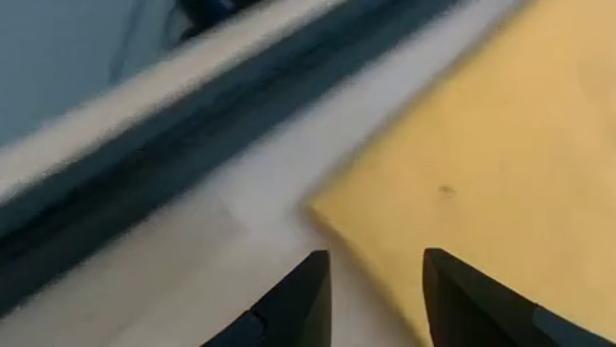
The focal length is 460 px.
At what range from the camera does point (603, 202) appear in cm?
16.6

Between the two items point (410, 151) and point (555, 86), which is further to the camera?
point (555, 86)

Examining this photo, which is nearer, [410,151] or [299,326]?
[299,326]

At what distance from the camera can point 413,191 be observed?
0.447 feet

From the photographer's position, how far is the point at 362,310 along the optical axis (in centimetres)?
13.2

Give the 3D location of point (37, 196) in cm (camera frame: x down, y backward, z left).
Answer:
(0.5, -10.5, 6.0)

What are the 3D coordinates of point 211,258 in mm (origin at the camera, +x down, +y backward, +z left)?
(22, -120, 25)

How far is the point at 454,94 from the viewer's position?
0.490 ft

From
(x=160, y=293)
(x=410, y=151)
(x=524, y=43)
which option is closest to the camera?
(x=160, y=293)

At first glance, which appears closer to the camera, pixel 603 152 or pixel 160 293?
pixel 160 293

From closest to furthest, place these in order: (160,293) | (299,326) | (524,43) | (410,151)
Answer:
(299,326)
(160,293)
(410,151)
(524,43)

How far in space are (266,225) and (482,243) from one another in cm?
6.9

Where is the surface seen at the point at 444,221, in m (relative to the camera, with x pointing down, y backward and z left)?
(0.015, -0.138, -0.042)

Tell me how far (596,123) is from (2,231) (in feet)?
0.633

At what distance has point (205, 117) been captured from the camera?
122 millimetres

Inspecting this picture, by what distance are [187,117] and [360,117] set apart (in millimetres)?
51

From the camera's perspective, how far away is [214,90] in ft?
0.406

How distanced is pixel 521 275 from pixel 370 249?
2.17 inches

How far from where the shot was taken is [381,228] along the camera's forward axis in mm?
132

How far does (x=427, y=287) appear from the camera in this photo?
0.100 meters

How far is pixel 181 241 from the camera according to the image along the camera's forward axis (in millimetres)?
119

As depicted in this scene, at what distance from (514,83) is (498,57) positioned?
0.42 inches

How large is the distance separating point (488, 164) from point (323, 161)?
5.8 centimetres
